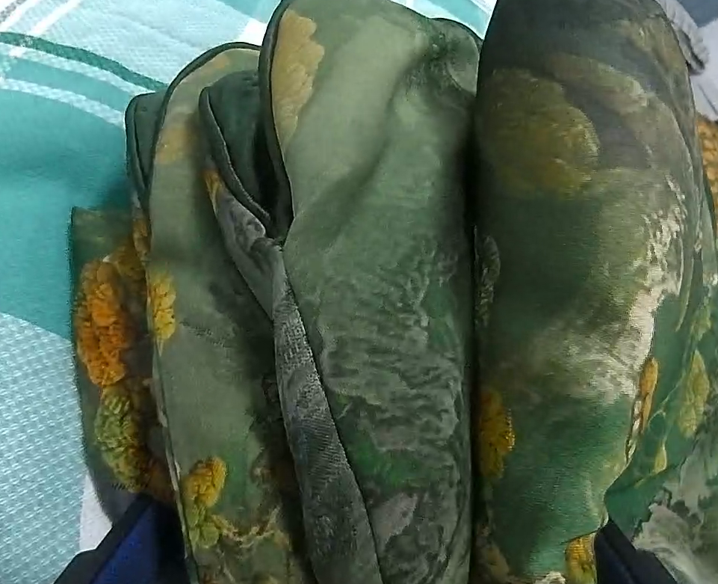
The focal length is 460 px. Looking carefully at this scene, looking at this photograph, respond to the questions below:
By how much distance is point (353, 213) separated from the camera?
3.14 inches

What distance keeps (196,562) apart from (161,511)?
0.020 m

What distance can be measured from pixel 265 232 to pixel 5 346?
0.065 meters

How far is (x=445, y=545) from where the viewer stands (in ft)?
0.212

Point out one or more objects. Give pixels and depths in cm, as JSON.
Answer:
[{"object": "folded green garment", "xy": [406, 365], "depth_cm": 7.2}]

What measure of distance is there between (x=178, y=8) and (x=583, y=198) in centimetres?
17.2

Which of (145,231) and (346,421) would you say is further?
(145,231)

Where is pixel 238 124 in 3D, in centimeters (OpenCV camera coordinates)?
(-2.4, -3.5, 8.8)

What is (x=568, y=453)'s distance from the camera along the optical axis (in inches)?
2.54

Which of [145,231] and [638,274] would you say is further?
[145,231]

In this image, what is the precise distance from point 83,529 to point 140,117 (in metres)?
0.094

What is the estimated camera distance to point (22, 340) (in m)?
0.083

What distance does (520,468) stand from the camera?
0.068 metres

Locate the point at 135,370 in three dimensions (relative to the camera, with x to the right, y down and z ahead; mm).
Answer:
(-49, 15, 91)

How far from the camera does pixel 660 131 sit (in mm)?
68

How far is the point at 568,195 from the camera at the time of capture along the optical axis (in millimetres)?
70

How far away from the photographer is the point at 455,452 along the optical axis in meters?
0.069
